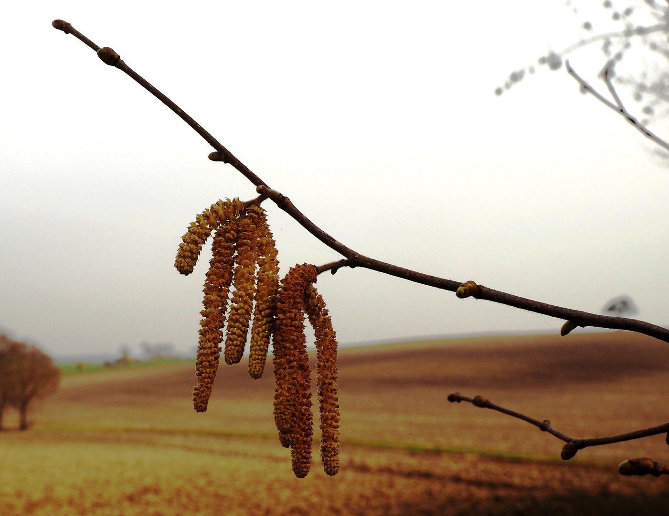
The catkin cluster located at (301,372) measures 1.6 cm across.
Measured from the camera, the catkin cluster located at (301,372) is 20.1 cm away.
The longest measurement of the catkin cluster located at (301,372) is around 5.4 cm.
